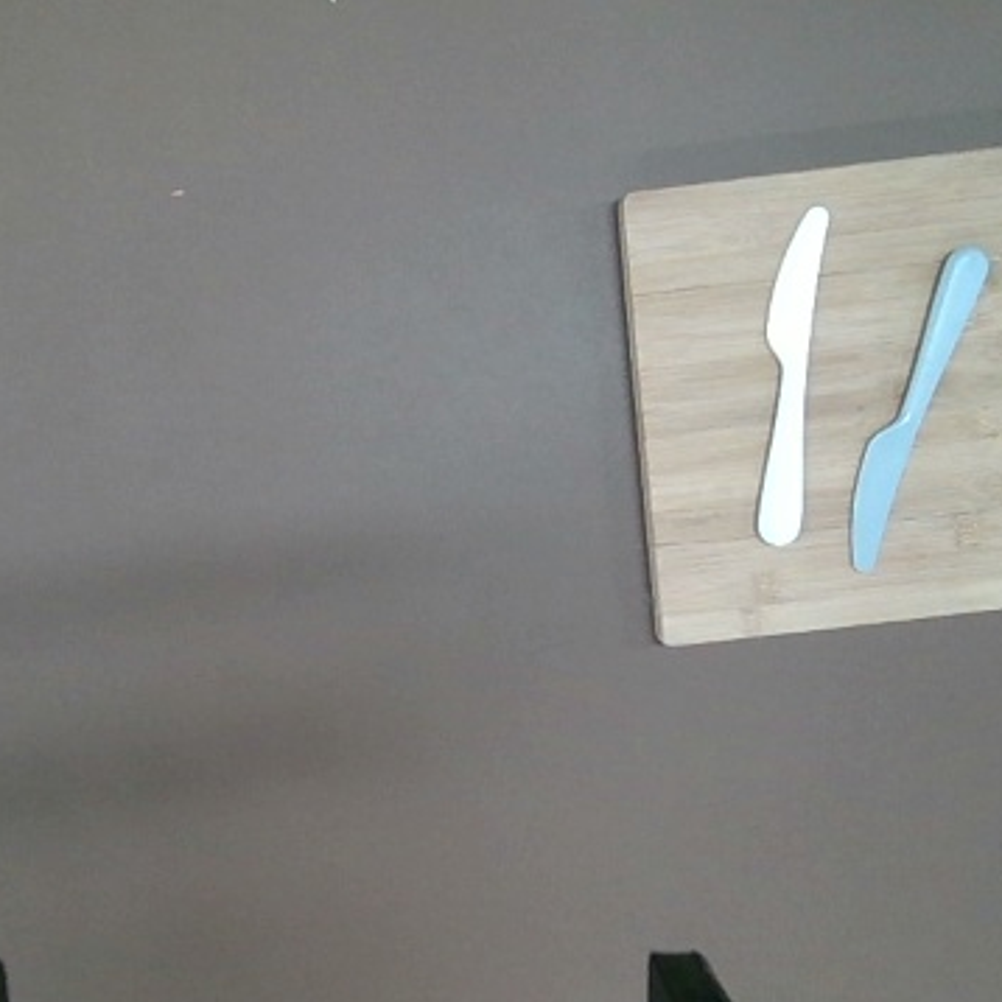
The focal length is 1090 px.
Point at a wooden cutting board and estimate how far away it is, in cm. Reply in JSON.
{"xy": [701, 521], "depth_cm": 57.1}
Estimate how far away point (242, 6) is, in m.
0.55
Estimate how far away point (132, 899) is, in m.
0.62
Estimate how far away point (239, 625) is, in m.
0.60
